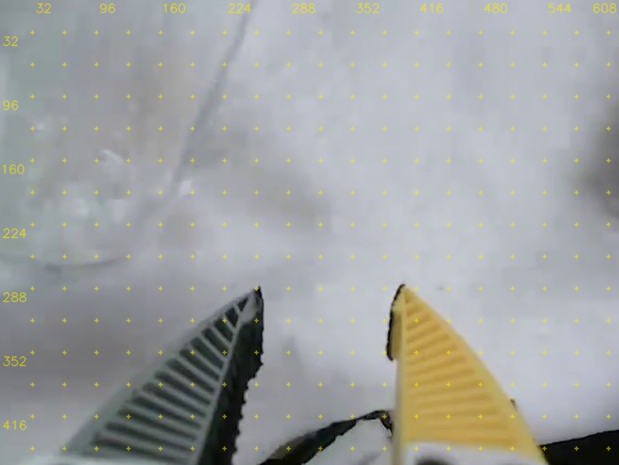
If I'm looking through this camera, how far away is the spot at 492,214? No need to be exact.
0.15 metres
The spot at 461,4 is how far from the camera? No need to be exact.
0.11 metres
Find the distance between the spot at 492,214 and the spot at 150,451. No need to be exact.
0.11 metres
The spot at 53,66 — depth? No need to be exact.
0.10 metres
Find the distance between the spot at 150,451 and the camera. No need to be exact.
0.08 metres
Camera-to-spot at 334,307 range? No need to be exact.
0.16 metres
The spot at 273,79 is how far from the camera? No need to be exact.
0.11 metres
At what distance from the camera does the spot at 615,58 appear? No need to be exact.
0.12 metres
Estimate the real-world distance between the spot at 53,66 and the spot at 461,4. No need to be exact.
0.09 metres
